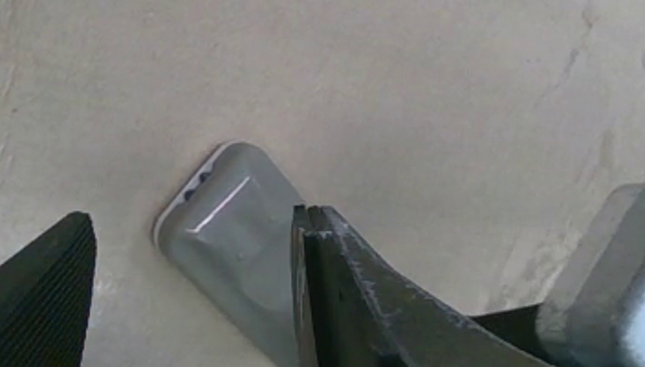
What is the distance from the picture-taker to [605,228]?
164 mm

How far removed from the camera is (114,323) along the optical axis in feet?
0.89

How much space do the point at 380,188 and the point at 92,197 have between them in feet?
0.43

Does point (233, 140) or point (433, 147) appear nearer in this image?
point (233, 140)

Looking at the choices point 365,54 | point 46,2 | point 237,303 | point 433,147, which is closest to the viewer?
point 46,2

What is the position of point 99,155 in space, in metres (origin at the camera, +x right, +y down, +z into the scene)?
(-0.073, -0.009, 0.251)

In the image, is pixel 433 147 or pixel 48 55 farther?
pixel 433 147

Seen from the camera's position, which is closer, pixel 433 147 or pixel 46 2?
pixel 46 2

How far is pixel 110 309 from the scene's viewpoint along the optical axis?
0.27 meters

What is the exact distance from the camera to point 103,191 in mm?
255

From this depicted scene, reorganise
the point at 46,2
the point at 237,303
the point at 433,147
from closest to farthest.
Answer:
the point at 46,2, the point at 237,303, the point at 433,147

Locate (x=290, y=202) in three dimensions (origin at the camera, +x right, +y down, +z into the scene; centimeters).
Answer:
(-1.2, 0.6, 28.6)

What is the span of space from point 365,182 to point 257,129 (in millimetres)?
62

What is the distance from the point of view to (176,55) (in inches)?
10.24

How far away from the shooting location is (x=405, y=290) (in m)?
0.11

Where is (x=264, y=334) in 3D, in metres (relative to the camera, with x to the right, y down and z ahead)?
(-0.022, 0.054, 0.293)

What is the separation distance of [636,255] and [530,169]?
0.850ft

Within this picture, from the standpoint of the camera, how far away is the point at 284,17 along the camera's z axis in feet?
0.93

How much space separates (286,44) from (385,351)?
0.697ft

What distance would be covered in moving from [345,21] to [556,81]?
0.473 ft

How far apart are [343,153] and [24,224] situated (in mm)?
131

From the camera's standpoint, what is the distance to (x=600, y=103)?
0.43 meters

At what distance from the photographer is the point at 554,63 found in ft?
1.30
